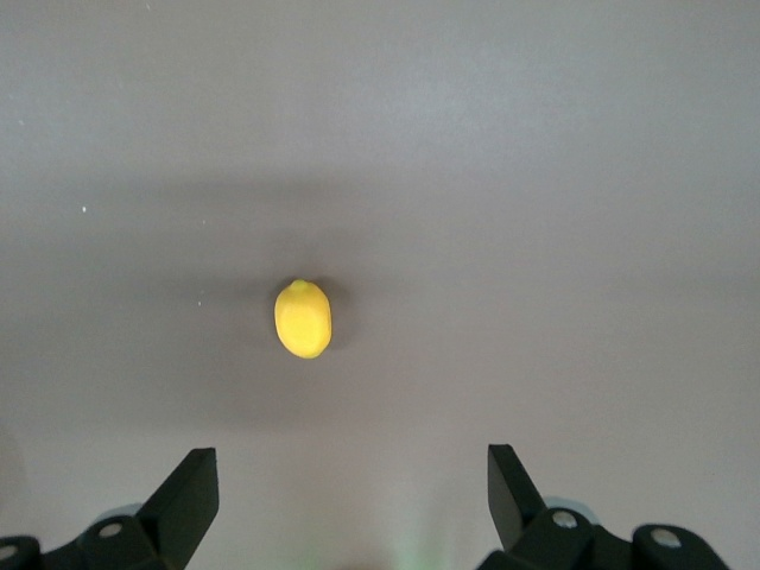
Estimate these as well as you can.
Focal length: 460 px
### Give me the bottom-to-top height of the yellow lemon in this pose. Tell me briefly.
I'd say 0.057 m.

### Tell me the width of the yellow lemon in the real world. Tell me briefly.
Close to 0.058 m.

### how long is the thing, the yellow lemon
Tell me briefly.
About 0.087 m.

